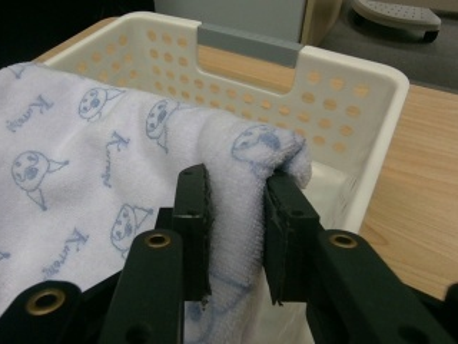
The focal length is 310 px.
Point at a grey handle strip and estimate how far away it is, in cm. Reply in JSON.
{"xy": [248, 43], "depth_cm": 21.3}
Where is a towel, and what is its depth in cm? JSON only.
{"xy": [30, 187], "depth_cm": 14.3}
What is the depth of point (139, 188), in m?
0.123
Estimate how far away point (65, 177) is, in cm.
14.4
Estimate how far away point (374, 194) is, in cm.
22.0
